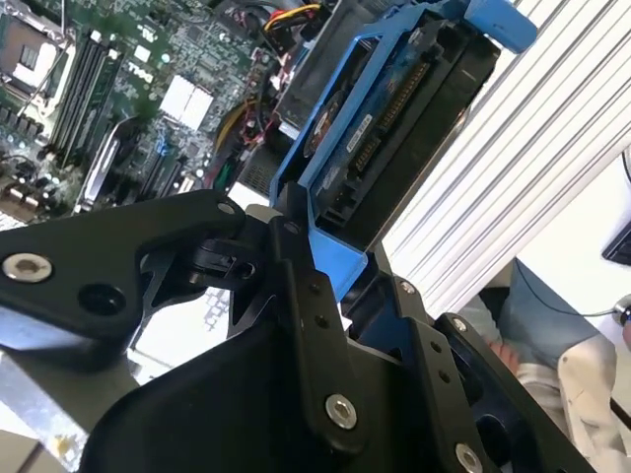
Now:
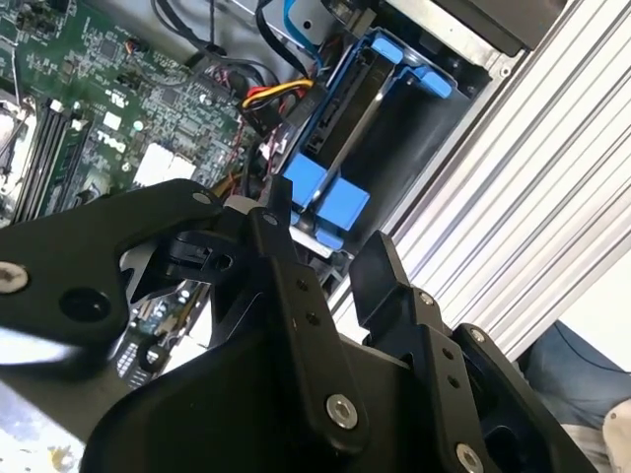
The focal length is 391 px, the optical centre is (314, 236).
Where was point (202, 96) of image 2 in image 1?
[222, 34]
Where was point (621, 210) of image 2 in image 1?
[575, 155]
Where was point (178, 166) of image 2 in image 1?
[198, 96]
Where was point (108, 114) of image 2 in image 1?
[139, 48]
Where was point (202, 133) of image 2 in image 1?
[220, 68]
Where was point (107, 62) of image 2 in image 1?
[141, 0]
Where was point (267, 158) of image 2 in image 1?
[277, 87]
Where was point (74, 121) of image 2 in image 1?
[111, 51]
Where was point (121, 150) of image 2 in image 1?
[149, 80]
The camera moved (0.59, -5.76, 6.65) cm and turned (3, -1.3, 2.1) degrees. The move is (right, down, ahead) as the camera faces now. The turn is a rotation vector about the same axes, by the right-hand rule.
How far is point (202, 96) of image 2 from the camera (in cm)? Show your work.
Same point in image 1: (222, 34)
Lens distortion: small
With the camera's turn undone = (222, 34) rotated by (-3, 1.3, -2.1) degrees = (227, 63)
Parallax in y = 63 - 96 = -33 px
Pixels from centre = 63 - 236 = -173 px
Depth = (focal length * move down - pixels from centre * move ahead) / parallax = (391 * (-5.76) - (-173) * 6.65) / (-33) = (-2252.16 - (-1150.45)) / (-33) = -1101.71 / (-33) = 33.4 cm
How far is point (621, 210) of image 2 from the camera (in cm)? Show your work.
Same point in image 1: (575, 155)
Lens distortion: small
With the camera's turn undone = (575, 155) rotated by (-3, 1.3, -2.1) degrees = (582, 165)
Parallax in y = 165 - 210 = -45 px
Pixels from centre = 165 - 236 = -71 px
Depth = (focal length * move down - pixels from centre * move ahead) / parallax = (391 * (-5.76) - (-71) * 6.65) / (-45) = (-2252.16 - (-472.15)) / (-45) = -1780.01 / (-45) = 39.6 cm
